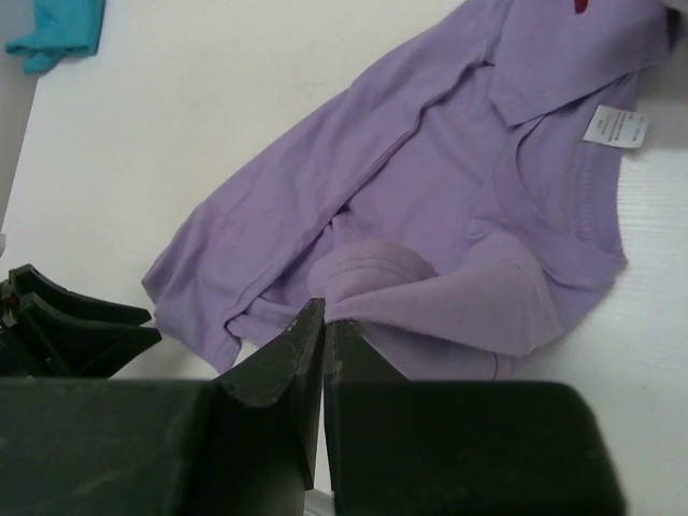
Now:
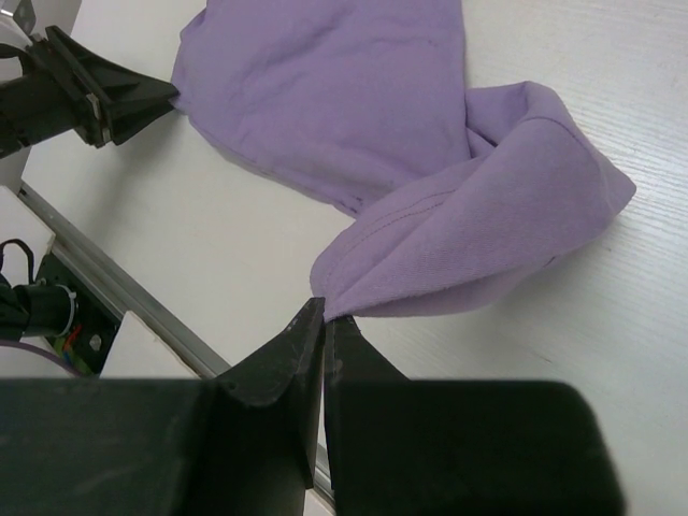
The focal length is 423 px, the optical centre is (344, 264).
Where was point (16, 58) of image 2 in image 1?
out of view
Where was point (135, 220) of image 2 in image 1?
hidden
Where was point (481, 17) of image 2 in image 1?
[323, 102]
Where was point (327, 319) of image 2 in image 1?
on the gripper
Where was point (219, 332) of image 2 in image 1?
hidden
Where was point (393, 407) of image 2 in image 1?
on the gripper
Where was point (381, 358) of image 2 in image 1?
on the gripper
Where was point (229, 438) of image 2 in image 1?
on the gripper
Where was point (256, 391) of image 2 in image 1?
on the gripper
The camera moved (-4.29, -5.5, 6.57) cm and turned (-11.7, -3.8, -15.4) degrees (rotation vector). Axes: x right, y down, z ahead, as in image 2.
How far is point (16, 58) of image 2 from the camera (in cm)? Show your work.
Match in image 1: out of view, so can't triangulate
Depth by eye ≈ 42.5 cm
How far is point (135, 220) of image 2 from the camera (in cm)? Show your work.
Match in image 1: hidden, so can't triangulate
Depth by eye ≈ 50.0 cm
